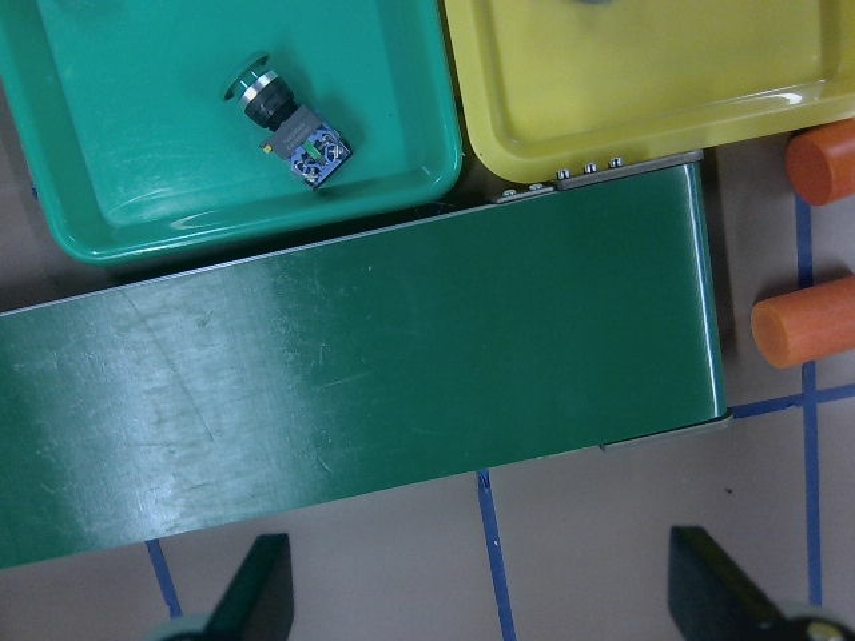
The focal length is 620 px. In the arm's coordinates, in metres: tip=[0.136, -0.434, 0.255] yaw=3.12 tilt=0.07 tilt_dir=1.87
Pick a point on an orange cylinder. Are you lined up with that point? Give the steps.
Orange cylinder: at (820, 154)
Where the gripper would land: (444, 363)
Offset right in the image ≈ 0.227 m
Offset up in the image ≈ 0.113 m
Image right, in the arm's axes = (cos(yaw), sin(yaw)) = (cos(3.12), sin(3.12)) = (-1.000, 0.022)
Image up, in the arm's axes = (-sin(yaw), cos(yaw)) = (-0.022, -1.000)
Move = offset right · image right + offset up · image up = 0.227 · (-1.000, 0.022) + 0.113 · (-0.022, -1.000) = (-0.229, -0.108) m
New position = tip + move = (0.136, -0.434) + (-0.229, -0.108) = (-0.093, -0.542) m
Length of the move = √((-0.229)² + (-0.108)²) = 0.253 m
Lined up (within 0.02 m)? 0.253 ≥ 0.02, so no
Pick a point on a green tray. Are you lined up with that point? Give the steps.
Green tray: at (147, 166)
Where the gripper would land: (444, 363)
Offset right in the image ≈ -0.181 m
Offset up in the image ≈ 0.116 m
Image right, in the arm's axes = (cos(yaw), sin(yaw)) = (cos(3.12), sin(3.12)) = (-1.000, 0.022)
Image up, in the arm's axes = (-sin(yaw), cos(yaw)) = (-0.022, -1.000)
Move = offset right · image right + offset up · image up = -0.181 · (-1.000, 0.022) + 0.116 · (-0.022, -1.000) = (0.178, -0.120) m
New position = tip + move = (0.136, -0.434) + (0.178, -0.120) = (0.314, -0.554) m
Length of the move = √(0.178² + (-0.120)²) = 0.215 m
Lined up (within 0.02 m)? 0.215 ≥ 0.02, so no
